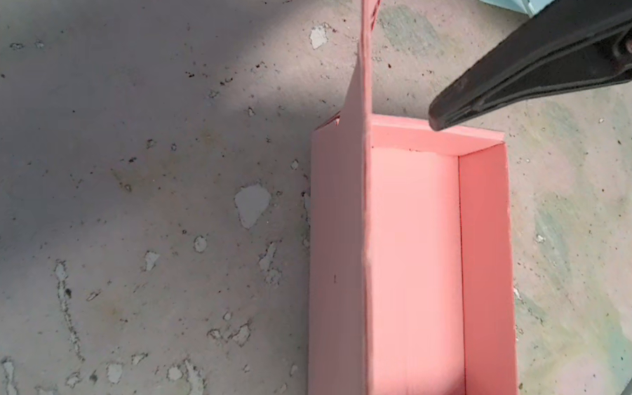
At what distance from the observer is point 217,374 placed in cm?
24.7

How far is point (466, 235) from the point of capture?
0.285 m

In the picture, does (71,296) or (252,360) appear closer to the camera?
(71,296)

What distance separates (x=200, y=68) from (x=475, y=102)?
0.172m

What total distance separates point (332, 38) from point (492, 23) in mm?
128

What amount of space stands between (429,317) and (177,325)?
5.37 inches

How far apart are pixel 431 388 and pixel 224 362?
0.116 m

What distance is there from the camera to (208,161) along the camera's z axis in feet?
0.837

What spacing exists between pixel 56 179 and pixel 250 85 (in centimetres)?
10.2

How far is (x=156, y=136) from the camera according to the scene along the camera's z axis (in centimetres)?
24.9

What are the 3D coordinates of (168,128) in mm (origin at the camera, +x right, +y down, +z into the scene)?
(-74, -34, 251)

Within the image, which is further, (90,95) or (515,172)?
(515,172)

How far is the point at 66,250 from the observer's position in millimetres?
233

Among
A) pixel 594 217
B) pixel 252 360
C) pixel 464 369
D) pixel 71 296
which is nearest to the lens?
pixel 71 296

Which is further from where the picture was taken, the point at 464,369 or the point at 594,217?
the point at 594,217

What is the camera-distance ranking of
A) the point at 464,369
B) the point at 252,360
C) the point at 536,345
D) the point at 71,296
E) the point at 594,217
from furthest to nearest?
the point at 594,217, the point at 536,345, the point at 464,369, the point at 252,360, the point at 71,296

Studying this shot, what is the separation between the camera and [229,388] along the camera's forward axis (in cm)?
24.8

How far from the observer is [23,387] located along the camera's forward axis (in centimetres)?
22.4

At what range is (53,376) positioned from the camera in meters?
0.228

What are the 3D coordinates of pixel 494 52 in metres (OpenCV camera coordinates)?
(0.049, -0.037, 0.122)

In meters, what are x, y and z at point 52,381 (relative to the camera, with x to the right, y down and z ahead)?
(-0.114, 0.074, 0.228)

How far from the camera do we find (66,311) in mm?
231

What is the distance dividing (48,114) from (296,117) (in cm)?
12.0
